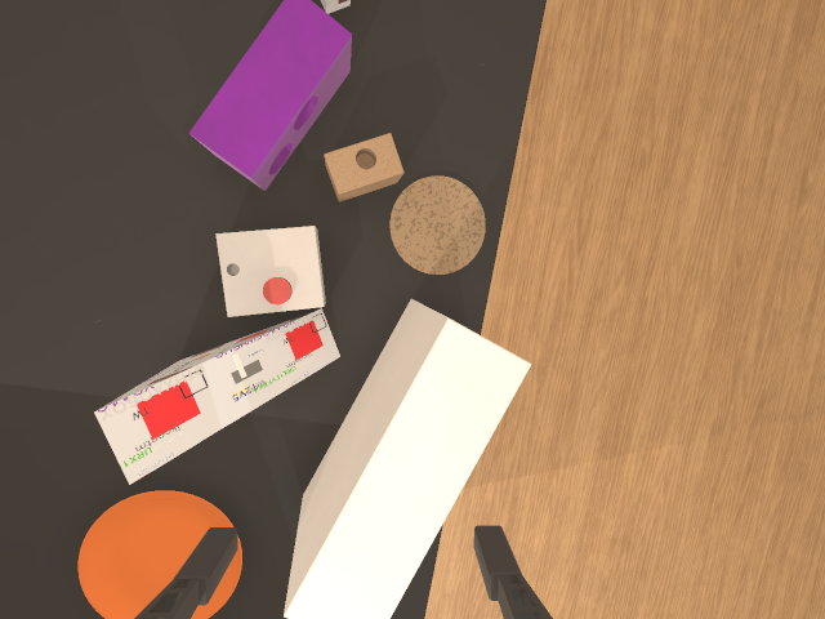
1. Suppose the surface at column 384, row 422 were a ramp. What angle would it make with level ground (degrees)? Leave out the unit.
88
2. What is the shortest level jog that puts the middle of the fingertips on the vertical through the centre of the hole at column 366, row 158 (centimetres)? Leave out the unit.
18.2
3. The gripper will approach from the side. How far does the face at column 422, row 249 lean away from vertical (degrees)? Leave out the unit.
90
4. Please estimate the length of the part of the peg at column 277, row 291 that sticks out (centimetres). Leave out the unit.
0.7
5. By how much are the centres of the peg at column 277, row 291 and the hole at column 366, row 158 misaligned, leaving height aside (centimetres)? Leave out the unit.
14.1
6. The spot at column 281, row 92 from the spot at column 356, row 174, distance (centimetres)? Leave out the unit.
8.7
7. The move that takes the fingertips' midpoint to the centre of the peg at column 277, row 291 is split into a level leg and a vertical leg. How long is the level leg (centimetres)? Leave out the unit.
8.9
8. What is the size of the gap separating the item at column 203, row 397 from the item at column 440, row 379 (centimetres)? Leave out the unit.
3.5
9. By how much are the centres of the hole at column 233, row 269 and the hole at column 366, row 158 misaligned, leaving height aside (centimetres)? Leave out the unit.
15.3
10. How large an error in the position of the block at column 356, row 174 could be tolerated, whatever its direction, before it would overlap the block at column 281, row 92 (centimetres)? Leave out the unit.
3.3
